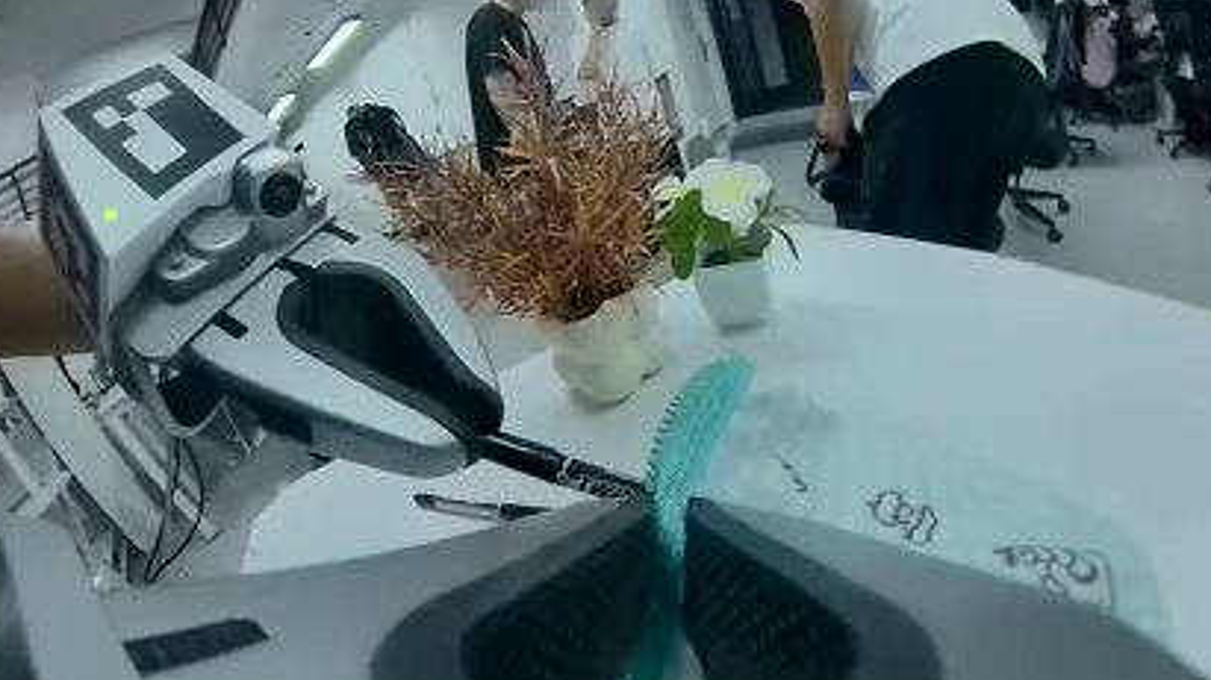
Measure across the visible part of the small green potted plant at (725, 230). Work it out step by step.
Real size ≈ 14.3 cm
Edges: (705, 164), (755, 324)
Size in the image = √((755 - 705)² + (324 - 164)²) = 168 px
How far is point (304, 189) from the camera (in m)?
0.148
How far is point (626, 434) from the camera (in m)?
0.316
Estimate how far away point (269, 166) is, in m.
0.128
